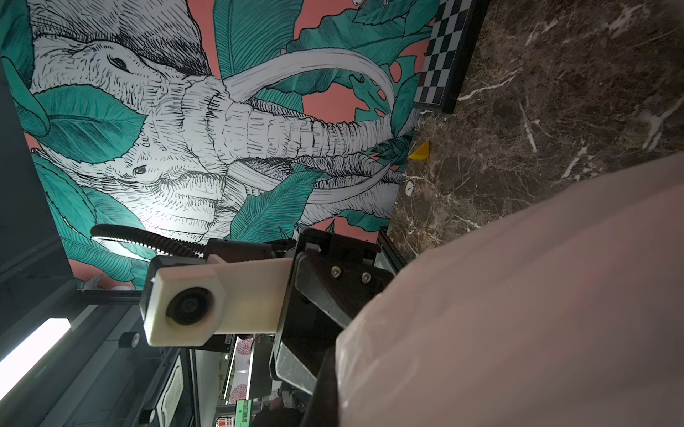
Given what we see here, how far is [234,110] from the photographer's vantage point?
1.990 ft

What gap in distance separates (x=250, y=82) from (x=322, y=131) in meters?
0.21

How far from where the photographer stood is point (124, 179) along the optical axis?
24.76 inches

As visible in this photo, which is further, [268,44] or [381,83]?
[381,83]

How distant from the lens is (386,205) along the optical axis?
80.1 cm

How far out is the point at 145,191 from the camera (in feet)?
2.14

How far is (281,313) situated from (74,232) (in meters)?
0.87

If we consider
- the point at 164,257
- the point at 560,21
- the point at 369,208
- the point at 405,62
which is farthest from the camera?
the point at 369,208

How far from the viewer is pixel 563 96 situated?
0.32m

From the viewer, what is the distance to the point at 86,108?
54.9 centimetres

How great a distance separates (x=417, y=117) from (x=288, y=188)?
0.43m

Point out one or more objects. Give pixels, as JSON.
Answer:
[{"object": "bag", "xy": [517, 295]}]

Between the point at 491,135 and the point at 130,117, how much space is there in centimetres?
78.7

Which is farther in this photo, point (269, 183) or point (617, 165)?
point (269, 183)

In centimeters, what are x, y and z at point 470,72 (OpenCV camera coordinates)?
(26.6, -27.6, 48.1)

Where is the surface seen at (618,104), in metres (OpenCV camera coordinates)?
(0.308, -0.118, 0.263)

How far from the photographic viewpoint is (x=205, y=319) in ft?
0.44

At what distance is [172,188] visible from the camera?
0.66 meters
